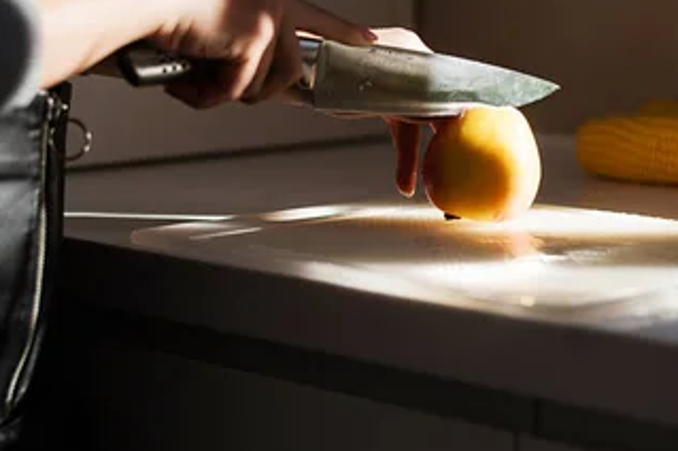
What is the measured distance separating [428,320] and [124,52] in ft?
0.68

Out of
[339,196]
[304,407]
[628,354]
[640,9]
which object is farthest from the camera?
[640,9]

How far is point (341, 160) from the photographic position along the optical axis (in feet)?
5.36

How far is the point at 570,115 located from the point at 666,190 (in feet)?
1.15

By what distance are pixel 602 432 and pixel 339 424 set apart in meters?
0.18

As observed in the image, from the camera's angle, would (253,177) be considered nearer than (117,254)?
No

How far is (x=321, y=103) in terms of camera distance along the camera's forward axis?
1.00m

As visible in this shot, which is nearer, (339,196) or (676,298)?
(676,298)

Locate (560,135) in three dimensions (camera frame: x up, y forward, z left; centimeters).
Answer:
(9, 174, -22)

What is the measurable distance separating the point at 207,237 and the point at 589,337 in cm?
32

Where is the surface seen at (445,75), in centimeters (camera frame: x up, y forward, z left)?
(9, 105, -6)

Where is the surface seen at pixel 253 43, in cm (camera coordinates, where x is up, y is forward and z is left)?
(10, 91, 4)

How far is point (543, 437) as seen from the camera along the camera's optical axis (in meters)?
0.86

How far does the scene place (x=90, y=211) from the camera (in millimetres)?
1251

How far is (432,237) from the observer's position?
1.07 metres

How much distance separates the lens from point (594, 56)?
169 centimetres

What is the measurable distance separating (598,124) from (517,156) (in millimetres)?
346

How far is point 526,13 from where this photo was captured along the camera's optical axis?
68.8 inches

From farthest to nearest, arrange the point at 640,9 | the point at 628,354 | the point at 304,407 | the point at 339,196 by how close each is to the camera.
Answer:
the point at 640,9 → the point at 339,196 → the point at 304,407 → the point at 628,354

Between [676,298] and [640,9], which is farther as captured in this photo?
[640,9]

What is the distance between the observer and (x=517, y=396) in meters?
0.87

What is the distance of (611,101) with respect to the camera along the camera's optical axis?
1.69 meters

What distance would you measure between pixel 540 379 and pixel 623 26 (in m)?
0.89
